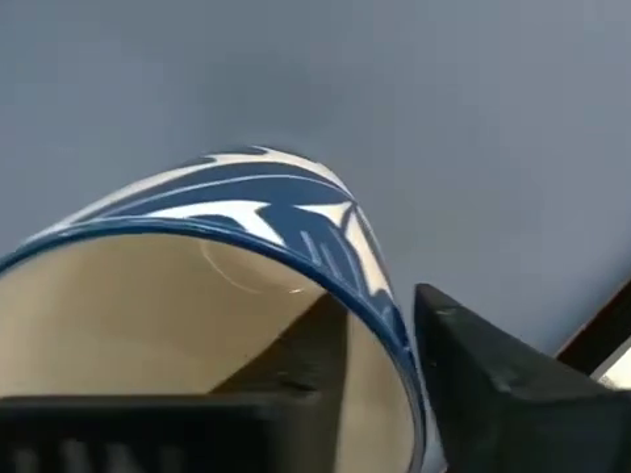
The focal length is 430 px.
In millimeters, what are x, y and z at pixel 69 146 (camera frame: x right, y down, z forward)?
(-95, -35, 172)

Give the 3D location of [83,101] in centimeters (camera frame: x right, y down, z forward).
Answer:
(-8.6, -5.0, 16.5)

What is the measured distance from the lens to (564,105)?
14.6cm

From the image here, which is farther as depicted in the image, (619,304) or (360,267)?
(619,304)

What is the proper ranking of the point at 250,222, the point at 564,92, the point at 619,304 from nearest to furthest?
the point at 250,222 → the point at 564,92 → the point at 619,304

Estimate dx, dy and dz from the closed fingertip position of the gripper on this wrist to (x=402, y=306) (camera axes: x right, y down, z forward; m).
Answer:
(0.018, 0.012, 0.074)

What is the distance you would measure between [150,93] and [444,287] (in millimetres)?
137

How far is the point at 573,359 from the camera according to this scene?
18.2 centimetres

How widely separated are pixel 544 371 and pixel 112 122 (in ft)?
0.542

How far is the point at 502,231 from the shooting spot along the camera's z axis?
6.51 inches

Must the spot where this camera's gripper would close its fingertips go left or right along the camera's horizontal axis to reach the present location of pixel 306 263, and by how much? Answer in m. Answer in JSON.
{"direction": "left", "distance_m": 0.021}

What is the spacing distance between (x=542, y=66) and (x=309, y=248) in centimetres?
12.0

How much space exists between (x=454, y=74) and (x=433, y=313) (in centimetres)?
9.7

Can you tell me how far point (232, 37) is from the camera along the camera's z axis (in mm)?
151

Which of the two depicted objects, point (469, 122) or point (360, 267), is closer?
point (360, 267)

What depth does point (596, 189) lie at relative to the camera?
15.5 cm

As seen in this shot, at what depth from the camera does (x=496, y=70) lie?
14.4cm

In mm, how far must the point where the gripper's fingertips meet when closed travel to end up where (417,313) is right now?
9

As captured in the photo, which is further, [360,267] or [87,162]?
[87,162]

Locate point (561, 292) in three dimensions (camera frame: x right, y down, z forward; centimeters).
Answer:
(10.4, 2.4, 17.2)

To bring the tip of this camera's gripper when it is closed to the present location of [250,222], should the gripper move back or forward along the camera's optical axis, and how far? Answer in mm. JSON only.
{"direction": "back", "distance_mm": 35}

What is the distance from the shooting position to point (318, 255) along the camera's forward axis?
0.075 meters

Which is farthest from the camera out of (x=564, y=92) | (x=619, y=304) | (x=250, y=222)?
(x=619, y=304)

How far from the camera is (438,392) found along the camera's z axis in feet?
0.282

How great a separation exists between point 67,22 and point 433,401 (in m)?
0.170

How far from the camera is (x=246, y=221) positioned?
0.073 m
